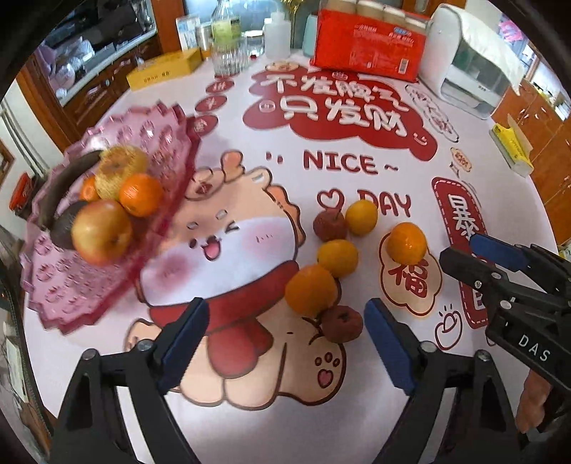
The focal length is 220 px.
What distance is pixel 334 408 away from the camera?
144 mm

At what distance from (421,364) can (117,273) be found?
0.239 meters

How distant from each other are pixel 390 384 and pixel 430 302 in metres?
0.091

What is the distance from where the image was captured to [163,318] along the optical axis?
0.562ft

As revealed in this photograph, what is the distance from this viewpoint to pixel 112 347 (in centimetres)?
15.3

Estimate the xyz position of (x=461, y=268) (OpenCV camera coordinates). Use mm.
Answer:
(114, 17, 106)

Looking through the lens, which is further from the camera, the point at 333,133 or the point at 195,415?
the point at 333,133

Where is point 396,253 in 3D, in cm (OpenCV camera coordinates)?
(10.4, 1.1, 18.6)

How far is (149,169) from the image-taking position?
21.1 centimetres

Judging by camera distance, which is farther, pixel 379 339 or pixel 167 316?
pixel 167 316

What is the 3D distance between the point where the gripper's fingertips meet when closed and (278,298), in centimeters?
5.5

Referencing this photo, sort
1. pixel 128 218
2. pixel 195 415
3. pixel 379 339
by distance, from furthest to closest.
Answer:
pixel 128 218
pixel 195 415
pixel 379 339

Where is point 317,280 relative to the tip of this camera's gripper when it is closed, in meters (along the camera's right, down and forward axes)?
(0.023, -0.008, 0.019)

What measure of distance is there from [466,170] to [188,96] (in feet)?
1.700

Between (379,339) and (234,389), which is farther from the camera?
(234,389)

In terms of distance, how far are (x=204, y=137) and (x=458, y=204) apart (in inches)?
14.37

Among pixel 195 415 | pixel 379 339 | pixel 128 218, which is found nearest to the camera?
pixel 379 339

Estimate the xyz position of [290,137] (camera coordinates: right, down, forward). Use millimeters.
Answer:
(8, -136, 263)

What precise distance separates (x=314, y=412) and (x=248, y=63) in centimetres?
60.8

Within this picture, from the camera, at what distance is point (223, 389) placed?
150 mm

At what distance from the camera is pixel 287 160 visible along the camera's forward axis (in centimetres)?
24.6

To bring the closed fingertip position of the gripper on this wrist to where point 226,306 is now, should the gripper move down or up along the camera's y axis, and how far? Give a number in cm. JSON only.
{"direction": "down", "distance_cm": 2.1}

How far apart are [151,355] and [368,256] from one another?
0.191 meters

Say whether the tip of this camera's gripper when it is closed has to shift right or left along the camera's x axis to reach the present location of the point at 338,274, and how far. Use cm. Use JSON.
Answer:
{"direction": "right", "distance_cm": 4.5}

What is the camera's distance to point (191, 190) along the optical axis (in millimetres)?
227

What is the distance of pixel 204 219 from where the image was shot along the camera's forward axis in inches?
8.36

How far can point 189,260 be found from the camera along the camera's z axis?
19.5 cm
